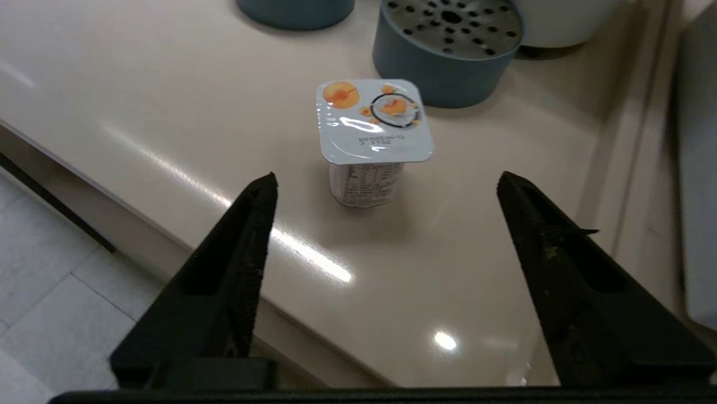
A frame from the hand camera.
Input: How much distance separates the camera from the small foil-lidded cup located at x=373, y=120? Measure in centimetres. Format: JSON
Output: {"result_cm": 22.0}
Input: Is the spot at x=293, y=50 more than 18 cm from where the picture was taken? Format: JSON
Output: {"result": true}
Input: What distance is the spot at x=240, y=46 from the camera at? Measure in centimetres. Format: JSON
Output: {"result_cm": 32.7}
Input: farther from camera: the spot at x=223, y=150 or the spot at x=378, y=144? Format: JSON
Output: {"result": "spot at x=223, y=150"}
Input: What's the range from the camera to the spot at x=223, y=119? Measure in centimetres. Format: JSON
Output: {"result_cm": 28.5}
Input: Depth reading at the spot at x=587, y=71? Measure in centimetres. Format: JSON
Output: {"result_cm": 36.0}
Input: Is the gap between the camera and the spot at x=380, y=166 smaller than 36 cm? Format: JSON
Output: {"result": true}
